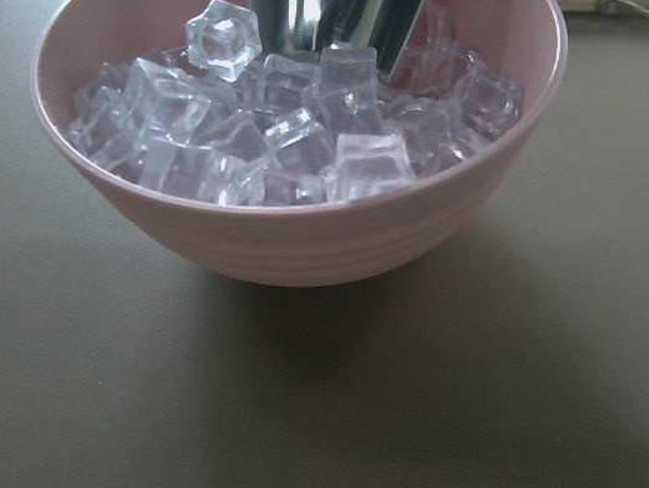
**Let me know the depth of point (603, 360). [inches]**
9.1

**Let me know the depth of point (564, 338). [inches]**
9.4

**Let me know the depth of point (327, 397). [inches]**
9.1

**Let me know the depth of point (264, 376). [inches]**
9.4

**Let me know the depth of point (309, 328). [inches]**
9.9

**Let me know the depth of point (342, 159). [inches]**
8.3

